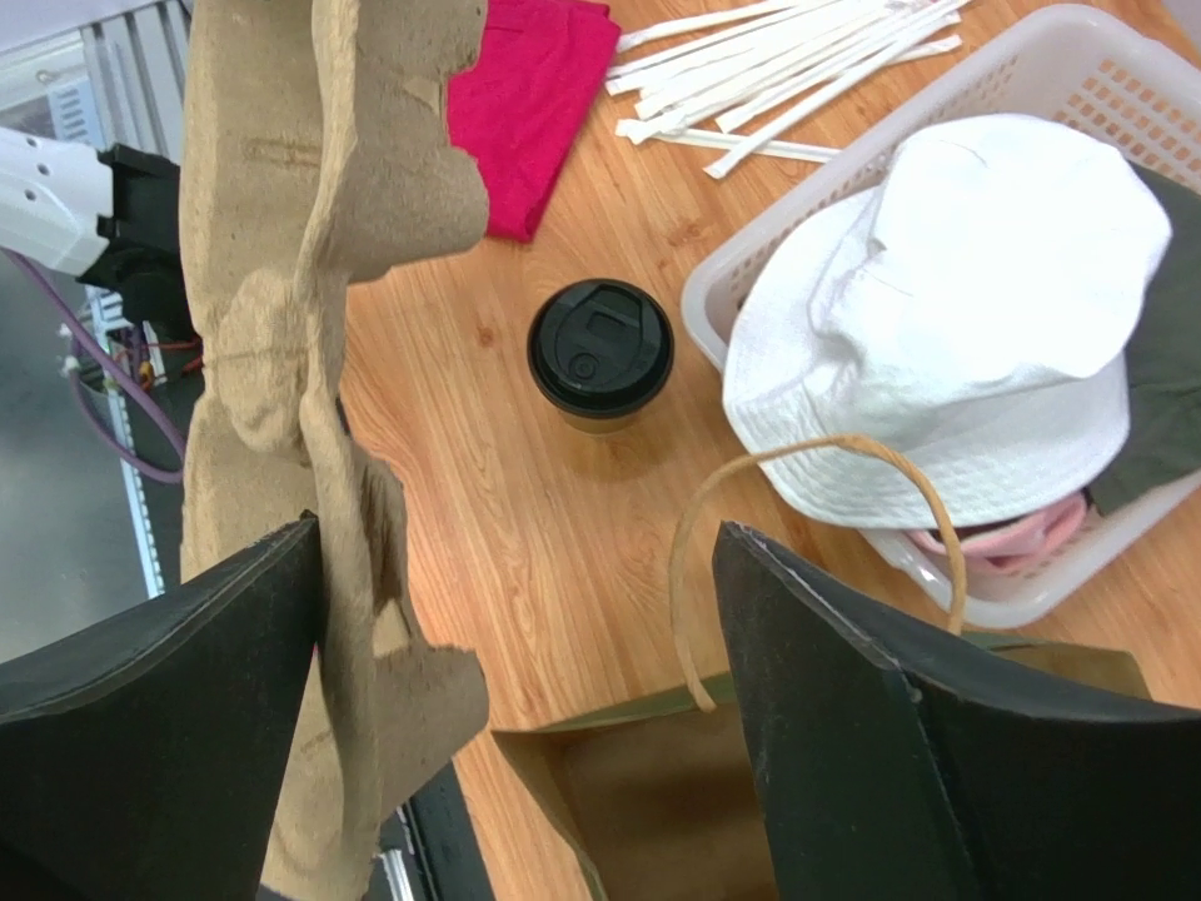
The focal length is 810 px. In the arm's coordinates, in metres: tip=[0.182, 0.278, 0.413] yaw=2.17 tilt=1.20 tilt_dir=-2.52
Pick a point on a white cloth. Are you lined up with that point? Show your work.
White cloth: at (945, 304)
Going straight down, the gripper lands at: (552, 662)
Error right in the image ≈ 0.180 m
Error up in the image ≈ 0.141 m
Image right, in the arm's axes = (cos(yaw), sin(yaw)) = (cos(2.17), sin(2.17)) = (-0.564, 0.826)
Image up, in the arm's axes = (-sin(yaw), cos(yaw)) = (-0.826, -0.564)
Move = error right × image right + error up × image up = 0.180 × (-0.564, 0.826) + 0.141 × (-0.826, -0.564) = (-0.218, 0.069) m
Goal = tip + move = (0.182, 0.278) + (-0.218, 0.069) = (-0.036, 0.347) m
Distance to move = √((-0.218)² + 0.069²) = 0.229 m
Lined up (within 0.02 m)? 0.229 ≥ 0.02, so no
